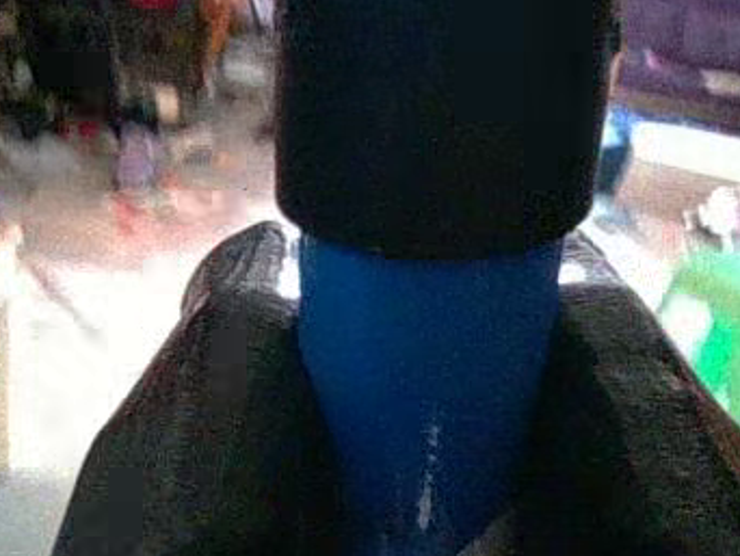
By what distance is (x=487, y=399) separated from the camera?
0.068 m

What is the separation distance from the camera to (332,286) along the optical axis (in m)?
0.064

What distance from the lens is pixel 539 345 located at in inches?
2.73

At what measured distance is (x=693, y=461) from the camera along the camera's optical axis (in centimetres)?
6.3

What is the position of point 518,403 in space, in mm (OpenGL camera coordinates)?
(11, -10, -70)

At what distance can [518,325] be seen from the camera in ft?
0.215

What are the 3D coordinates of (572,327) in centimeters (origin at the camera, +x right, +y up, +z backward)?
(1.6, -0.4, -7.3)

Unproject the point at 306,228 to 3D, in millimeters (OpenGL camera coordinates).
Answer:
(-5, 4, -64)

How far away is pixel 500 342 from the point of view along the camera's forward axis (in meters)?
0.066

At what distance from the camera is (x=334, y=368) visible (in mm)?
66

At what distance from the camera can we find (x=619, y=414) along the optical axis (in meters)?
0.066

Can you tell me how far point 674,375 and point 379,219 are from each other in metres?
0.027

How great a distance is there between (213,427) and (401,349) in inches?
0.57

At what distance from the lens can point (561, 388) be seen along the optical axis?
72 mm
